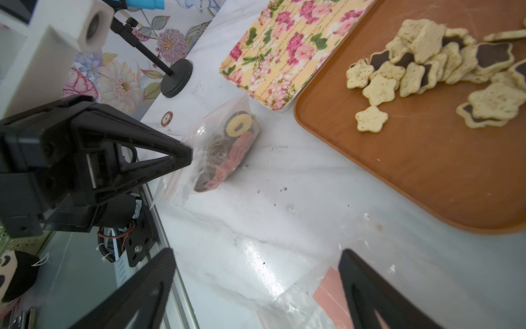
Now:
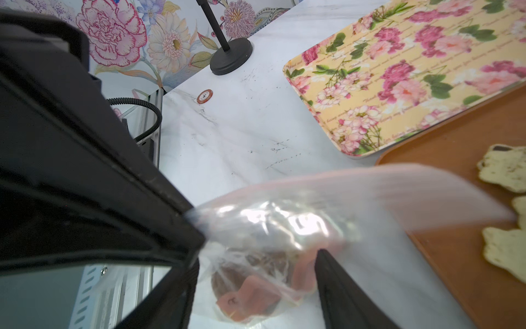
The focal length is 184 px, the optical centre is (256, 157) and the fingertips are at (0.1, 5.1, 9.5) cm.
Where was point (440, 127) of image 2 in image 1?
[323, 67]
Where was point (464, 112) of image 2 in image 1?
[333, 52]
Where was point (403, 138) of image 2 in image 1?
[305, 83]
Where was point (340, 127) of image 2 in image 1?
[270, 95]
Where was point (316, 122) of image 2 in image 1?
[252, 99]
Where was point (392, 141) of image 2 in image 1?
[300, 88]
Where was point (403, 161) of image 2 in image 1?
[310, 98]
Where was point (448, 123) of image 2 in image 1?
[327, 62]
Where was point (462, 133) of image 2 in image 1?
[337, 66]
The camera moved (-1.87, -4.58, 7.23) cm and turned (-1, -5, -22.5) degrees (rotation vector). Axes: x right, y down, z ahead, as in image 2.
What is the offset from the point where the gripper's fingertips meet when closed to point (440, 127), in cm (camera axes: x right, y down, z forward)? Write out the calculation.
Match in image 1: (323, 67)
Lens distortion: small
Without the rotation = (323, 67) rotated by (1, 5, 22.5) degrees = (374, 96)
Shift in x = 374 − 440 = -66 px
Pixels from centre = 374 − 256 = 118 px
Depth = (focal length × move right − pixels from centre × move ahead) / shift = (184 × (-1.87) − 118 × 7.23) / (-66) = (-344.08 − 853.14) / (-66) = -1197.22 / (-66) = 18.1 cm
Right of the camera ≈ 18.1 cm
Down from the camera ≈ -2.7 cm
Offset = (right, down, depth) − fingertips = (18.1, -2.7, 18.1) − (0.1, 5.1, 9.5) = (18.0, -7.8, 8.6) cm
Would the fingertips close on that exact spot? no
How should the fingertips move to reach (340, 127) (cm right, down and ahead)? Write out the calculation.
Match in image 1: (270, 95)
Lens distortion: small, but non-square pixels can throw off triangulation
Depth ≈ 22.6 cm
Right of the camera ≈ 10.3 cm
Down from the camera ≈ -3.5 cm
Offset = (right, down, depth) − fingertips = (10.3, -3.5, 22.6) − (0.1, 5.1, 9.5) = (10.2, -8.6, 13.1) cm
Would the fingertips close on that exact spot? no
